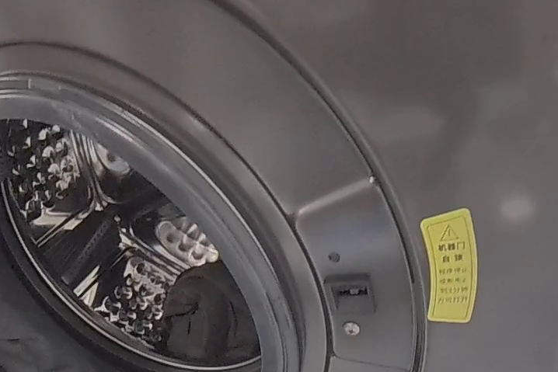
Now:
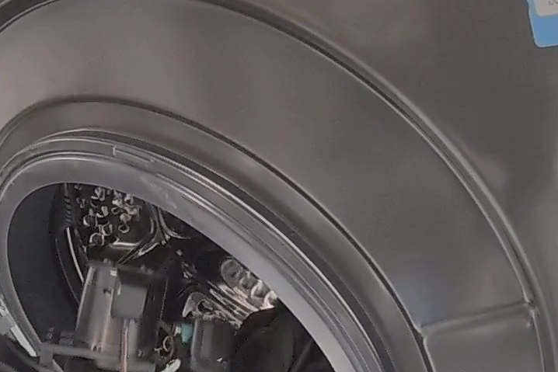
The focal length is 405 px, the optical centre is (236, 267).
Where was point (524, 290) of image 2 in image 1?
[366, 164]
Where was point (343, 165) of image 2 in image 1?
[206, 73]
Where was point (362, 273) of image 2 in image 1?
[235, 168]
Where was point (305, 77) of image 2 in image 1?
[170, 3]
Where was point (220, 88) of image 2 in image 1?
[109, 21]
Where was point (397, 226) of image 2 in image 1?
[254, 120]
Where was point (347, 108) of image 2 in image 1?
[202, 24]
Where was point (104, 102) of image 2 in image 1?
[22, 44]
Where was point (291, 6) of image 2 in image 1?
out of view
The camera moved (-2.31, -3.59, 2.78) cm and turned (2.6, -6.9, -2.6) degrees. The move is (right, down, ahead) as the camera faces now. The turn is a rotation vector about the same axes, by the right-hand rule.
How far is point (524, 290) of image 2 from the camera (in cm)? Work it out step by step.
Match in image 1: (366, 164)
Lens distortion: too large to triangulate
Estimated depth ≈ 10.7 cm
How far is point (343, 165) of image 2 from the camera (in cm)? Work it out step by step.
Match in image 1: (206, 73)
Lens distortion: too large to triangulate
Estimated depth ≈ 11.9 cm
